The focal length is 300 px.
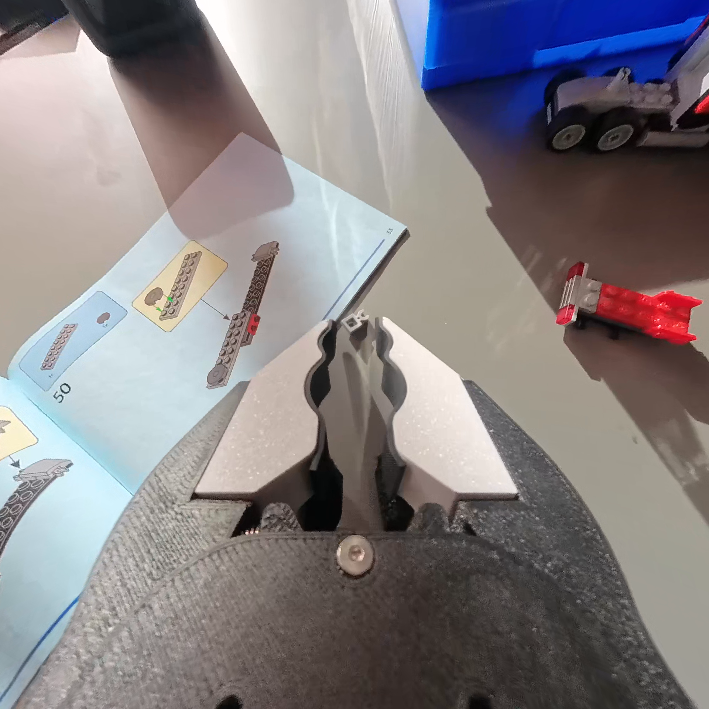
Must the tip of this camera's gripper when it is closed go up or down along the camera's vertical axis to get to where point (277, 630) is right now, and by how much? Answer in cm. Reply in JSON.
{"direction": "down", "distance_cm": 5.5}

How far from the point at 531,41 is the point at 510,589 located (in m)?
0.24

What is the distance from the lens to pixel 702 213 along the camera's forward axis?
0.16 metres

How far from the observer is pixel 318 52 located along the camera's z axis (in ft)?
0.67

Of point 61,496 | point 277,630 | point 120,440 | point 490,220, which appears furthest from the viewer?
point 490,220

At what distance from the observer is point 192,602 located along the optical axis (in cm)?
4.5

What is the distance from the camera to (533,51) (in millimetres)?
169

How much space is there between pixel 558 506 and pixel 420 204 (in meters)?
0.16

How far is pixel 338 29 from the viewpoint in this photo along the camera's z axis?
20.7 cm

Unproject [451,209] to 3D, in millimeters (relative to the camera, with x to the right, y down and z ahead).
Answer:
(56, -84, 172)

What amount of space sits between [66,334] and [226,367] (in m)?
0.09

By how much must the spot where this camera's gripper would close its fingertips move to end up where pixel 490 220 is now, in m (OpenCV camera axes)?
(0.077, -0.060, 0.016)

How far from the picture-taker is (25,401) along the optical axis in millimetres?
150

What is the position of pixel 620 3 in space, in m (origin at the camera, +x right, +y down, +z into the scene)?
(0.131, -0.173, 0.147)

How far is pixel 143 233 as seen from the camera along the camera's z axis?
7.04 inches

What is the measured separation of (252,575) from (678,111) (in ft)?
0.87

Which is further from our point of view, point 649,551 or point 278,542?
point 649,551

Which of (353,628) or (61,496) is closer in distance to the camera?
(353,628)

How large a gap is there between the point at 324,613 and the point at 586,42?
0.948ft

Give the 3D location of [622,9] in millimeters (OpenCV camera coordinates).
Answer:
(134, -172, 149)

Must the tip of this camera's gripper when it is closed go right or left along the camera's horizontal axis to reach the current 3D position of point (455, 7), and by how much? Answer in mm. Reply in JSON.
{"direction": "right", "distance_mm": 47}

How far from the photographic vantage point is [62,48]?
21.7 centimetres

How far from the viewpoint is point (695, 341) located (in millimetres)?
147

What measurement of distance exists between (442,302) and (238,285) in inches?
4.46

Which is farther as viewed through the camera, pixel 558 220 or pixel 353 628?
pixel 558 220

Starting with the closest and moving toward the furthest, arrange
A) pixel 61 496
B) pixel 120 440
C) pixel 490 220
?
pixel 61 496 → pixel 120 440 → pixel 490 220

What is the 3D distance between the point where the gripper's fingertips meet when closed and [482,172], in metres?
0.12
